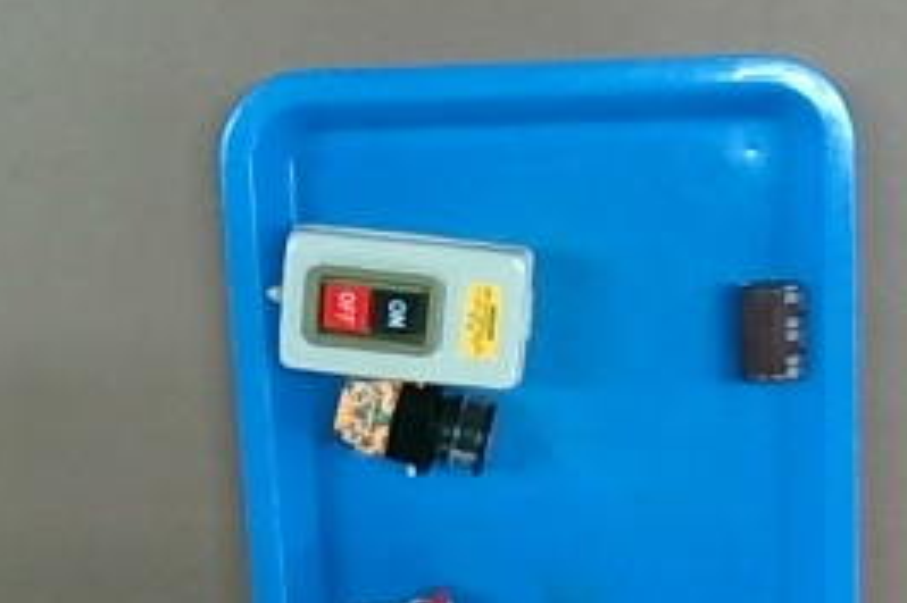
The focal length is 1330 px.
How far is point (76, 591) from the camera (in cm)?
60.0
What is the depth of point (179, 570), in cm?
60.1
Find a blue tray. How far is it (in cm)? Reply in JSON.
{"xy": [652, 546], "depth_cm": 60.5}
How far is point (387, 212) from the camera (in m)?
0.577
